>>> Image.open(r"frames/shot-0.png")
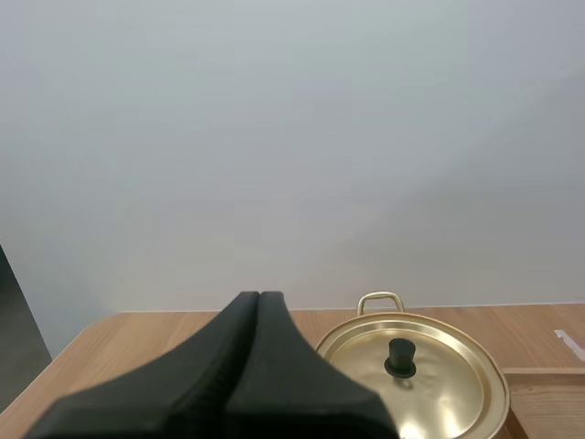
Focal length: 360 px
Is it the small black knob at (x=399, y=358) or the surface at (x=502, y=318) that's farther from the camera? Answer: Between the small black knob at (x=399, y=358) and the surface at (x=502, y=318), the one lying at greater depth is the surface at (x=502, y=318).
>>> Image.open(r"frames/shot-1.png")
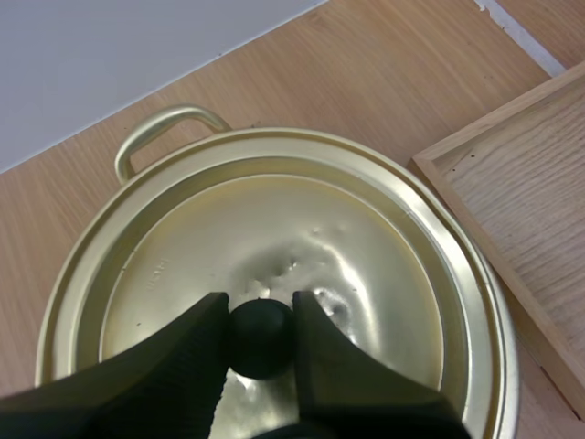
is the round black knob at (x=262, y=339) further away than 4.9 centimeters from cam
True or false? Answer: true
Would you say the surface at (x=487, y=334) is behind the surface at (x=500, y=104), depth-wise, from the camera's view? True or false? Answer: false
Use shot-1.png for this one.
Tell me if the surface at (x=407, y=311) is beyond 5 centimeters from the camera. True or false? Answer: true
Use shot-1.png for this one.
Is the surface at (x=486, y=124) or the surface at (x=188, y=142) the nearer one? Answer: Of the surface at (x=486, y=124) and the surface at (x=188, y=142), the shallower in depth is the surface at (x=486, y=124).
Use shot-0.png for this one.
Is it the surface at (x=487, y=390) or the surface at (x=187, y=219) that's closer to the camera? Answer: Checking the surface at (x=487, y=390) against the surface at (x=187, y=219), the one with less depth is the surface at (x=487, y=390).
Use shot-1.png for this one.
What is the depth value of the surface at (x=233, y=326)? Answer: The distance between the lens and the surface at (x=233, y=326) is 11.6 centimeters.
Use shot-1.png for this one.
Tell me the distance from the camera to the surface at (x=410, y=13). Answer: The z-distance from the camera to the surface at (x=410, y=13) is 26.2 centimeters.
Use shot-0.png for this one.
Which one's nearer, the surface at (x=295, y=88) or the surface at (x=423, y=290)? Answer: Of the surface at (x=295, y=88) and the surface at (x=423, y=290), the camera is closer to the surface at (x=295, y=88).
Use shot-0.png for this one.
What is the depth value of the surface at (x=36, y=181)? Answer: The surface at (x=36, y=181) sits 49.2 centimeters from the camera.
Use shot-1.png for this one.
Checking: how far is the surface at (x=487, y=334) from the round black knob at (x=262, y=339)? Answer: Measured in 3D, the distance from the surface at (x=487, y=334) to the round black knob at (x=262, y=339) is 8.3 centimeters.
